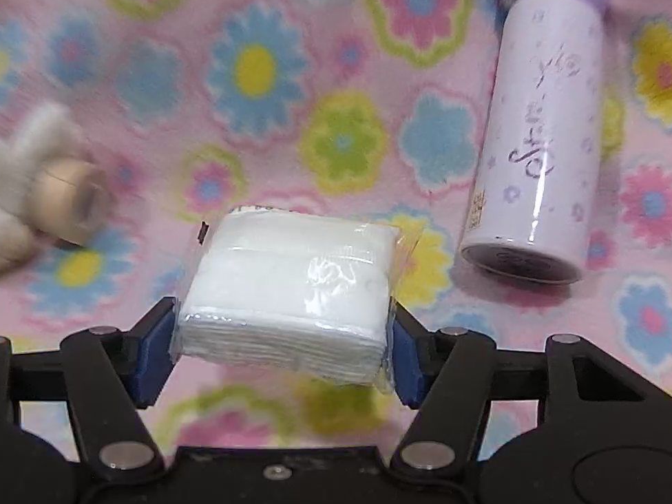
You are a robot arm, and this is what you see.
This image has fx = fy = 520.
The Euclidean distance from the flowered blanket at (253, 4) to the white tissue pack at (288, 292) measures 0.211 m.
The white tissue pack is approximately 0.051 m in width.
